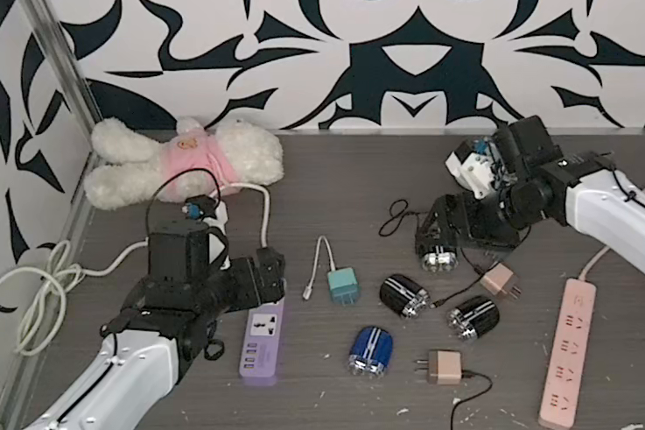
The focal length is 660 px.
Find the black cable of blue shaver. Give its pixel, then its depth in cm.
(467, 372), 91.7 cm
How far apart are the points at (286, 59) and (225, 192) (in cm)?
25.7
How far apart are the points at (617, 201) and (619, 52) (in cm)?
57.8
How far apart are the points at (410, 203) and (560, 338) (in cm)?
32.7
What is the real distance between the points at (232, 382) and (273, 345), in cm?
7.4
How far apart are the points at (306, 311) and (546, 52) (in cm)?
59.4
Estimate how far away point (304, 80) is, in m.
1.17
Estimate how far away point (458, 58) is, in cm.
114.1
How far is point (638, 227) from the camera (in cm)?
61.8
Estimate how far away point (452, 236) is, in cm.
84.0
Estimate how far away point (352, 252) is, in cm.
105.0
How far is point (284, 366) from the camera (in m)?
0.92
